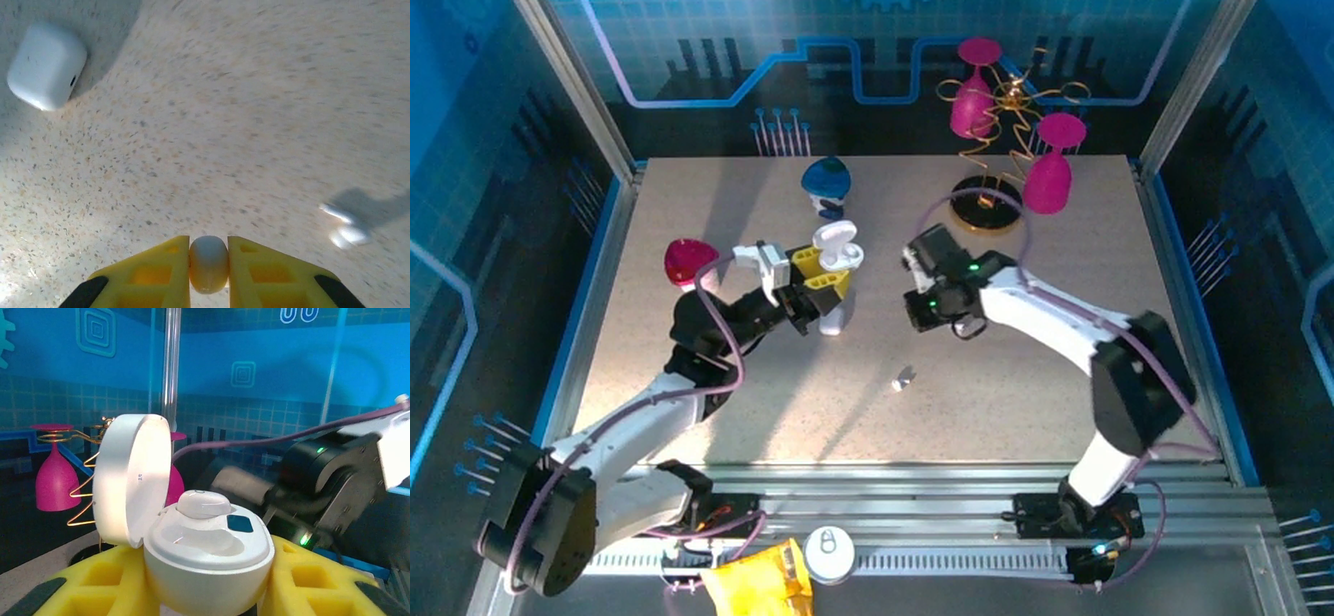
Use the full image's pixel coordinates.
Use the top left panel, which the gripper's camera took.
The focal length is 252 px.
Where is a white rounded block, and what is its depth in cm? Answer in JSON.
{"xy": [46, 64], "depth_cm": 17.1}
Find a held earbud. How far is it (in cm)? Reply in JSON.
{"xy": [208, 264], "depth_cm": 8.2}
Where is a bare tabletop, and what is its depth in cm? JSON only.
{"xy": [268, 109], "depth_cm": 17.4}
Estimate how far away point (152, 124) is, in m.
0.186
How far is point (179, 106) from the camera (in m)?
0.183
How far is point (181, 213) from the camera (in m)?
0.185
